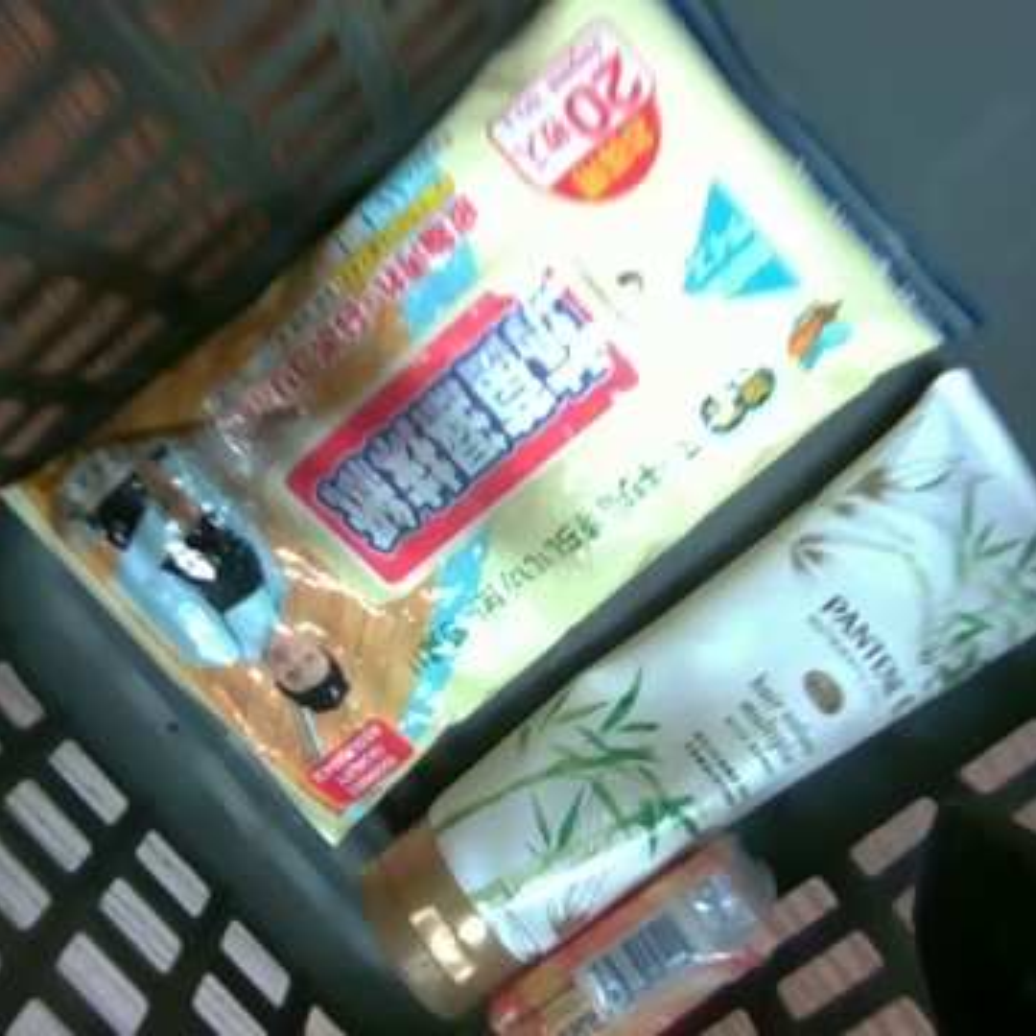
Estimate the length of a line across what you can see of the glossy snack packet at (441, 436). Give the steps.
Real span ≈ 20.9 cm
Endpoints: (172, 672), (776, 143)
Span in pixels = √((776 - 172)² + (672 - 143)²) = 803 px
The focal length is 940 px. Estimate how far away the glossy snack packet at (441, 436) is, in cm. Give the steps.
Depth = focal length × real span / span in pixels = 940 × 20.9 / 803 = 24.5 cm
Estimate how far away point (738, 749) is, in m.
0.24
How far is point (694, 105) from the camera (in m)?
0.23
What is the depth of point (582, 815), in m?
0.24
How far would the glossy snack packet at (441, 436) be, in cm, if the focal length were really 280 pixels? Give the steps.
Depth = focal length × real span / span in pixels = 280 × 20.9 / 803 = 7.3 cm
